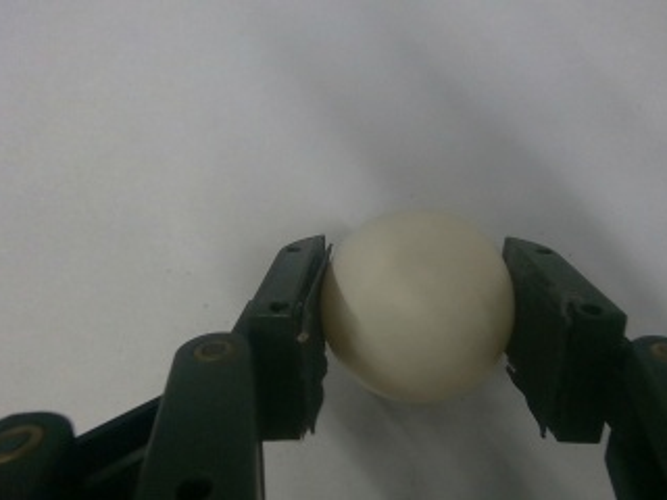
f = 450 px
Of point (117,246) and the small cream-white smooth ball located at (417,305), the one with the larger depth is point (117,246).
Of point (326,303) and the white matte table sheet located at (134,126), the one with the larger depth is the white matte table sheet located at (134,126).
Of point (32,55) and point (290,321), the one with the larger depth is point (32,55).
